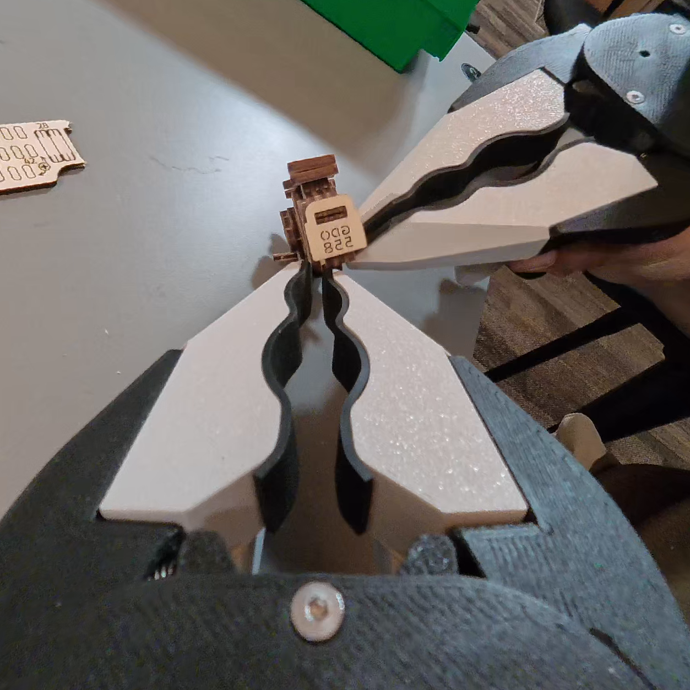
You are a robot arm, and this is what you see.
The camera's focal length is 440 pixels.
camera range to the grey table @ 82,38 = 188 mm.
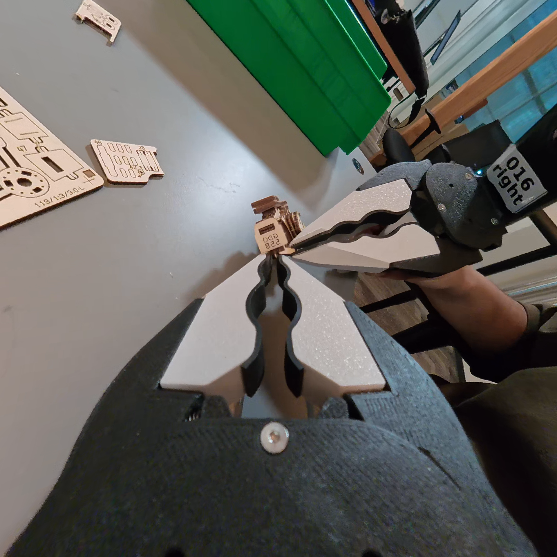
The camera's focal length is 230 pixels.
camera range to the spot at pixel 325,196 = 302 mm.
